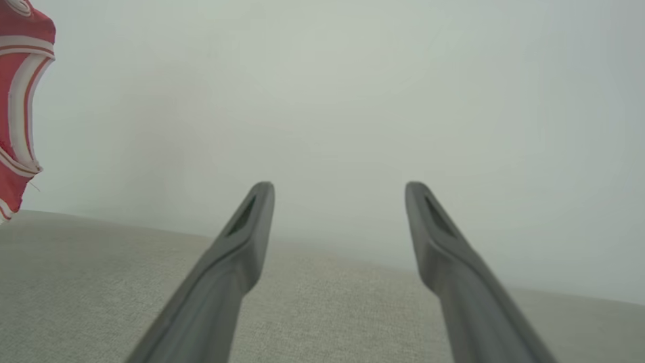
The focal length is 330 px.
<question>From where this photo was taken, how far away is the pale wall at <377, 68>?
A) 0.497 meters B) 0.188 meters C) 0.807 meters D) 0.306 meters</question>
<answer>A</answer>
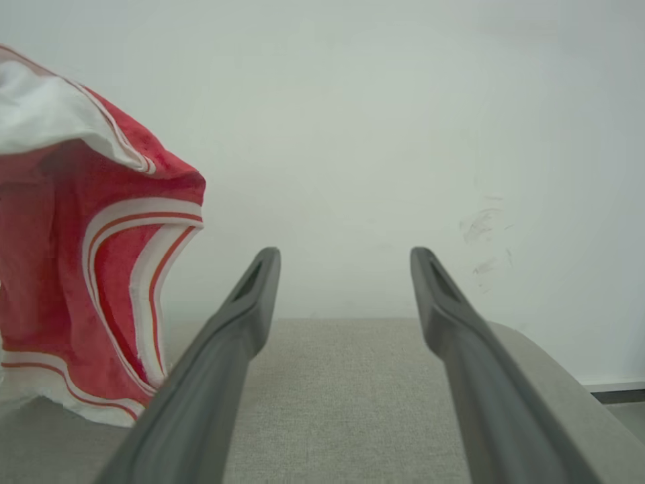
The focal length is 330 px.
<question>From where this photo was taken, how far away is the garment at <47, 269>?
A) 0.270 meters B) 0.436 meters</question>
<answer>A</answer>
